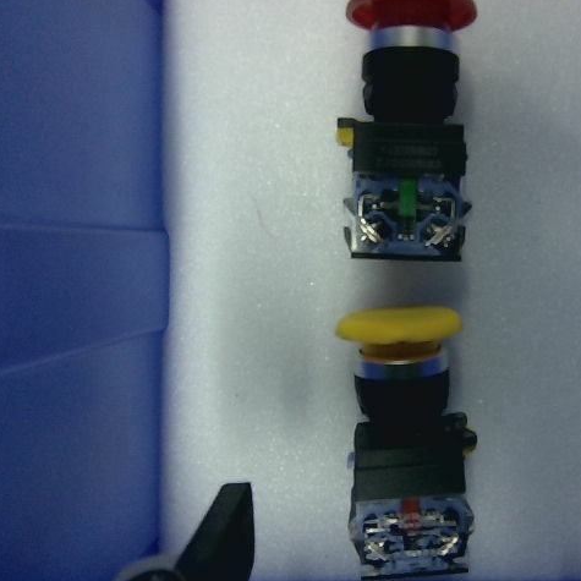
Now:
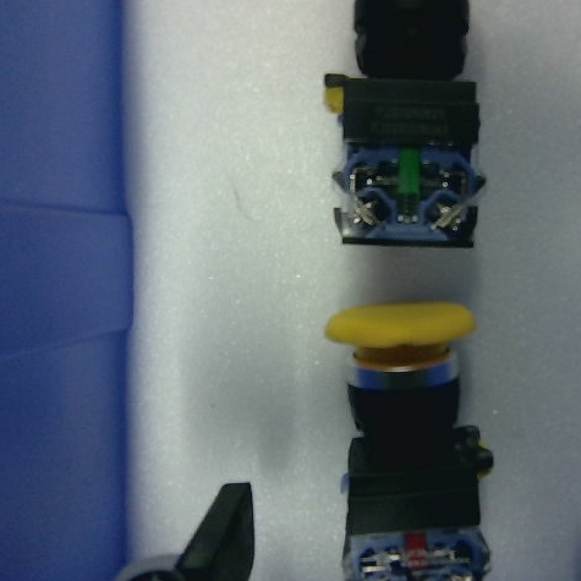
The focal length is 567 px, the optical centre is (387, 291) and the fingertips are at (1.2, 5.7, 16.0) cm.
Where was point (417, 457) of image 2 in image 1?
[412, 437]
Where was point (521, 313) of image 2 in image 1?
[504, 316]
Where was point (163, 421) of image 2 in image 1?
[193, 408]
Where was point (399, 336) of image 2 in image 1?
[398, 335]
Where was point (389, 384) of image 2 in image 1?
[389, 375]
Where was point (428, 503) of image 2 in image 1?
[422, 475]
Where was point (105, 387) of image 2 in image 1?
[145, 379]
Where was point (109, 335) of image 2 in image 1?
[147, 335]
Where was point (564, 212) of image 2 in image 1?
[541, 229]
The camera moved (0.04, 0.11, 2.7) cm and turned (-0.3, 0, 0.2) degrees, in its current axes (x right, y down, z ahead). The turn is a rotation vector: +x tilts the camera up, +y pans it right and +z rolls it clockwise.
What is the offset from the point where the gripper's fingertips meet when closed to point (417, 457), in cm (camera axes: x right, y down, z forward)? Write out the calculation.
In image 1: (412, 437)
Lens distortion: small
Corrected for the turn = (412, 437) rotated by (0.3, 0, -0.2) degrees = (412, 434)
Disparity in y = 434 − 457 = -23 px
Pixels from centre = 434 − 291 = 143 px
Depth = (focal length × move down − pixels from centre × move ahead) / disparity = (567 × 0.11 − 143 × 2.7) / (-23) = (62.37 − 386.1) / (-23) = -323.73 / (-23) = 14.1 cm
Right of the camera = (x − centre x) × depth / focal length = (417 − 387) × 14.1 / 567 = 0.7 cm
Down from the camera = (y − centre y) × depth / focal length = (457 − 291) × 14.1 / 567 = 4.1 cm
Offset = (right, down, depth) − fingertips = (0.7, 4.1, 14.1) − (1.2, 5.7, 16.0) = (-0.5, -1.6, -1.9) cm
Between the fingers? no
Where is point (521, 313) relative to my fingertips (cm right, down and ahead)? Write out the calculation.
In image 1: (504, 316)
Lens distortion: small
Corrected for the turn = (504, 316) rotated by (0.3, 0, -0.2) degrees = (504, 313)
Disparity in x = 504 − 521 = -17 px
Pixels from centre = 504 − 387 = 117 px
Depth = (focal length × move right − pixels from centre × move ahead) / disparity = (567 × 0.04 − 117 × 2.7) / (-17) = (22.68 − 315.9) / (-17) = -293.22 / (-17) = 17.2 cm
Right of the camera = (x − centre x) × depth / focal length = (521 − 387) × 17.2 / 567 = 4.1 cm
Down from the camera = (y − centre y) × depth / focal length = (313 − 291) × 17.2 / 567 = 0.7 cm
Offset = (right, down, depth) − fingertips = (4.1, 0.7, 17.2) − (1.2, 5.7, 16.0) = (2.9, -5.0, 1.2) cm
Between the fingers? no
